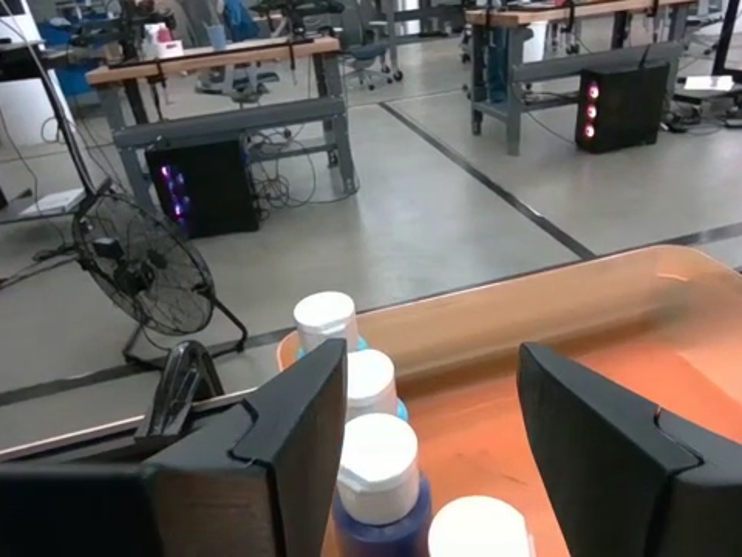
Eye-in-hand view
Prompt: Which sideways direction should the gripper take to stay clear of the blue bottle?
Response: Right.

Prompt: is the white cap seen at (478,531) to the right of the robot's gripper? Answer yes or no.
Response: Yes.

